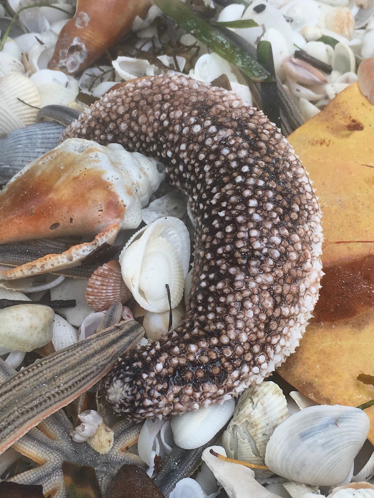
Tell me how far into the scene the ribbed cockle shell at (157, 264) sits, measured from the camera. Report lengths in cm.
Approximately 24.4 cm
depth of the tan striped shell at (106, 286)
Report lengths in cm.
Approximately 24.2 cm
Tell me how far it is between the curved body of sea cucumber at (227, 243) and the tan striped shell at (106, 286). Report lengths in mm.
Approximately 56 mm
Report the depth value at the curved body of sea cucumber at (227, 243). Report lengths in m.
Approximately 0.222 m
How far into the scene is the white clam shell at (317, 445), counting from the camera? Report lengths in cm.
Approximately 21.4 cm
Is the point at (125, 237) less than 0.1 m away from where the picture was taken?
No
